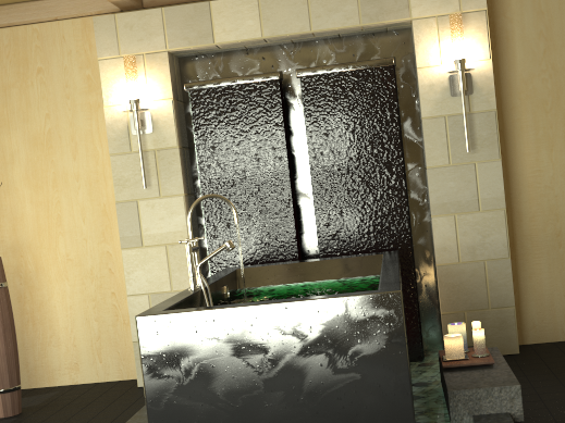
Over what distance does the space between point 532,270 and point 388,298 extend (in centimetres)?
288

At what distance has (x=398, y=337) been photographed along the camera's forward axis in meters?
3.74

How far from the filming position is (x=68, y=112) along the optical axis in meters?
6.66

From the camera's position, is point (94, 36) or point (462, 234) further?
point (94, 36)

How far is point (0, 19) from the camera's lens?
668cm

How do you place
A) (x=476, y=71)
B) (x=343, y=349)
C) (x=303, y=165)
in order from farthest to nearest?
(x=303, y=165)
(x=476, y=71)
(x=343, y=349)

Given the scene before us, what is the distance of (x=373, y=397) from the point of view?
3.75 metres

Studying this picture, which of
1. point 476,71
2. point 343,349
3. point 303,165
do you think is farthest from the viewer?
point 303,165

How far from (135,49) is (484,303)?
108 inches

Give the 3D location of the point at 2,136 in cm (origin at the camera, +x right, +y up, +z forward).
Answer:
(-193, 52, 671)

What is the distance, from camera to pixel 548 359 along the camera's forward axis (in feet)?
19.0

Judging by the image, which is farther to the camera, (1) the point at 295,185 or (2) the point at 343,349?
(1) the point at 295,185

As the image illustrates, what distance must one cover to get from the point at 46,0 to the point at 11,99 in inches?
28.1

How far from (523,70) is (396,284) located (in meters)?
2.85

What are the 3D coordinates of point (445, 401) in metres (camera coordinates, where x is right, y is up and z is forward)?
(0.82, -0.96, 4.81)

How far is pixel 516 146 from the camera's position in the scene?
20.7 feet

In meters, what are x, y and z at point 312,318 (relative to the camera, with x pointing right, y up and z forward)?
(0.12, -0.42, 3.77)

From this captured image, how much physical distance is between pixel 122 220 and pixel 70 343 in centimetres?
105

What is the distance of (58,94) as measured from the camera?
21.8 feet

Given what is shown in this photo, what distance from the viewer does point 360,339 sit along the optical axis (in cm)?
375

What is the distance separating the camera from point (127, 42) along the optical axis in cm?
626

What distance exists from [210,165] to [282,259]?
760 mm
